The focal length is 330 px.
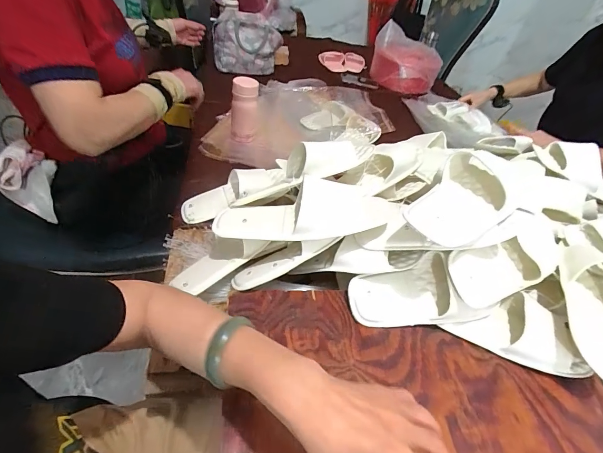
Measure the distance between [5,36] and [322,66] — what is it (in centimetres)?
130.0

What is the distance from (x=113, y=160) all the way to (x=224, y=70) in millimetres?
688

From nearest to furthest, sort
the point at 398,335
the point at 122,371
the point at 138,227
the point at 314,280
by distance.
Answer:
the point at 398,335
the point at 314,280
the point at 138,227
the point at 122,371

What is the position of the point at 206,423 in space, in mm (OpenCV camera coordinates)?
(-145, 299, 494)

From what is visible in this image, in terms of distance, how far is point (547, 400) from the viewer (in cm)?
43.5

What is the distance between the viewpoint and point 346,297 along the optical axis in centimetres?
49.4

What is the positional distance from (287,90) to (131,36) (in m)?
0.476

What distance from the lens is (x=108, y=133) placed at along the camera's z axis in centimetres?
54.4

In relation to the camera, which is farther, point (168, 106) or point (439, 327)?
point (168, 106)

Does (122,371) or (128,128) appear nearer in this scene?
(128,128)

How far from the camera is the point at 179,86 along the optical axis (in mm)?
669

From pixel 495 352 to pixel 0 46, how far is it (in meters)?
0.837

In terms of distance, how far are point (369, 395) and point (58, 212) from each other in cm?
75.7

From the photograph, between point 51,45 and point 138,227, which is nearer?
point 51,45

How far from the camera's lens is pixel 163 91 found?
65.8cm

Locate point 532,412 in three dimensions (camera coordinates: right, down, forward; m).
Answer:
(0.288, 0.232, 0.414)

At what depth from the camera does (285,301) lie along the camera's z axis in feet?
1.545

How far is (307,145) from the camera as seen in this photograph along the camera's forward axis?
1.721 feet

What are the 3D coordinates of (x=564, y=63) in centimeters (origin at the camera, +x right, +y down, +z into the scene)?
(99.2, -61.6, 124.1)

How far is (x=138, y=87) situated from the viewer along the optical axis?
2.009ft

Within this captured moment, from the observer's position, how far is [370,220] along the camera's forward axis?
1.553ft

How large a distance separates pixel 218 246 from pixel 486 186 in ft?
1.437

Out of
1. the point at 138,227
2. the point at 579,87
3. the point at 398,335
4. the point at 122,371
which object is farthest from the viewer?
the point at 579,87
